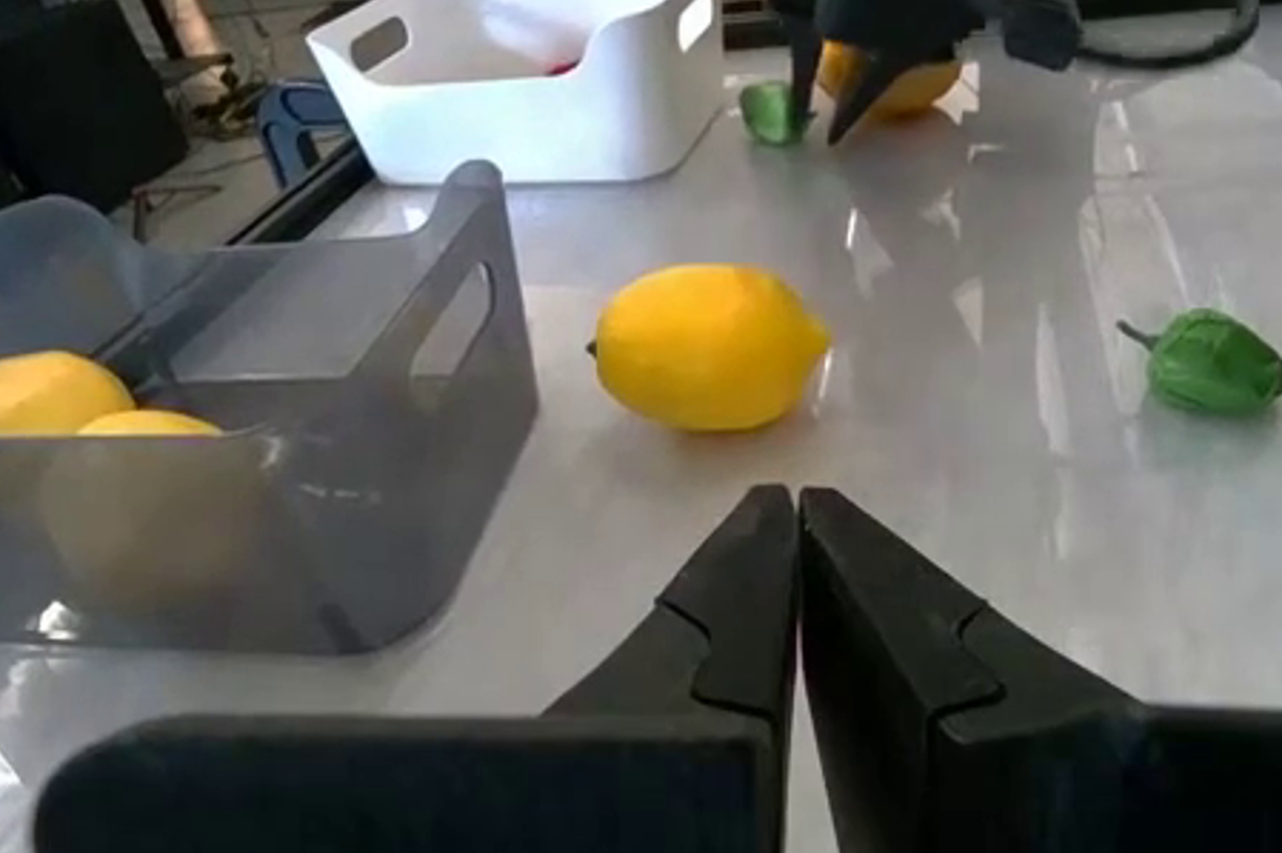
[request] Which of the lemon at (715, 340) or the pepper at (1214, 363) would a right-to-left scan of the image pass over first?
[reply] the pepper
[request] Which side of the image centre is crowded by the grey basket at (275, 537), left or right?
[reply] left
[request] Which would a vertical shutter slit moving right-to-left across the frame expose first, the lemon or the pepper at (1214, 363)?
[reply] the pepper
